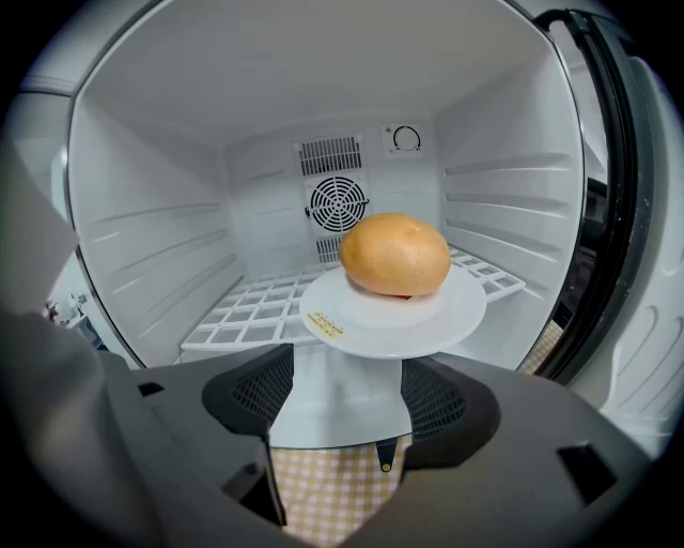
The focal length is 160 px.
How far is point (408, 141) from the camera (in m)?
0.20
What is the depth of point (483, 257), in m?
0.18
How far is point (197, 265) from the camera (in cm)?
15.1
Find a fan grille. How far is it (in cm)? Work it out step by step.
Pixel: (338, 204)
Edges: (318, 223), (356, 184)
Apparent span = sqrt((356 - 318)^2 + (223 - 184)^2) = 54 px
Physical span: about 8.2 cm
Depth = focal length * physical span / apparent span = 160 * 8.2 / 54 = 24.3 cm
